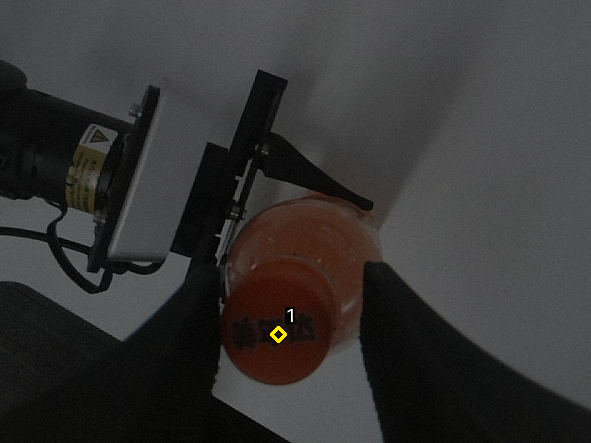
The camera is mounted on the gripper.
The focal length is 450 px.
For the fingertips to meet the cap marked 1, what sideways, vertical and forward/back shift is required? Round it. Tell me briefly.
Looks like 0 centimetres left, 0 centimetres down and 1 centimetre back.

